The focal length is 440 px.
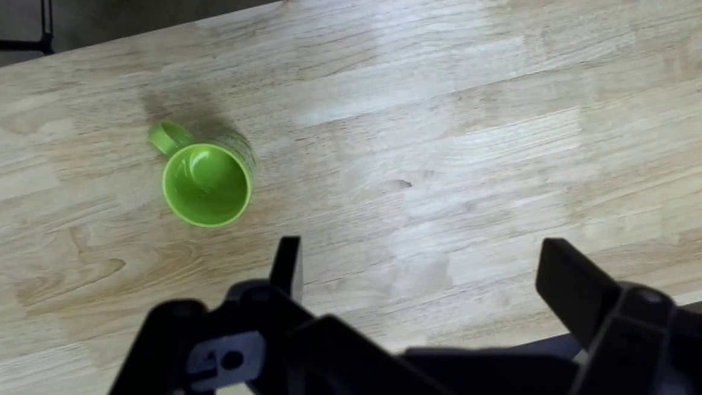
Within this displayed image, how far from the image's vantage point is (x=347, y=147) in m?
0.53

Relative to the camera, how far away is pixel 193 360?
3.87 inches

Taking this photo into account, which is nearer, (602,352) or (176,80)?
(602,352)

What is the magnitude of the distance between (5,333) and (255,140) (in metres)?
0.41

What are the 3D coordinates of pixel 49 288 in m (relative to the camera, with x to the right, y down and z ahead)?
(-0.380, 0.114, 0.546)

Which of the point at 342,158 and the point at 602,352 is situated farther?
the point at 342,158

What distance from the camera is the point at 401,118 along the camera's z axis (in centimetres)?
52.8

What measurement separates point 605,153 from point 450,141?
0.20m

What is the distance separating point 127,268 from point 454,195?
0.42m

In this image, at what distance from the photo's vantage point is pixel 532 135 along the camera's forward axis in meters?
0.55

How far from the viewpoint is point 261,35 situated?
48.5 centimetres

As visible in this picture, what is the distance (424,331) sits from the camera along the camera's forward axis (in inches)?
24.55

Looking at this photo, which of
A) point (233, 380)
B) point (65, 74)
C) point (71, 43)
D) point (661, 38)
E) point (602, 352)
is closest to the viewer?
point (602, 352)

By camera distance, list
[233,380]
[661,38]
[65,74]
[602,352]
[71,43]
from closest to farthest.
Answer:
[602,352] < [233,380] < [65,74] < [661,38] < [71,43]

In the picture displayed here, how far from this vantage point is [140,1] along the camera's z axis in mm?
1083

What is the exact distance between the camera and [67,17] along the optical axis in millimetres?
1073

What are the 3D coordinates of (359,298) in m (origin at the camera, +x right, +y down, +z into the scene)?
(0.012, 0.138, 0.597)

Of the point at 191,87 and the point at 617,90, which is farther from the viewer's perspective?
the point at 617,90

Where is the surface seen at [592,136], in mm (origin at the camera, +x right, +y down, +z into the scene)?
(301, -76, 559)

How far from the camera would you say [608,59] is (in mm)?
532

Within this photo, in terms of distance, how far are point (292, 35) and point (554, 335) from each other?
547 millimetres

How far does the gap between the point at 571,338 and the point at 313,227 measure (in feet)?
1.37

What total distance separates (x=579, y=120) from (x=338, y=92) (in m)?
0.30
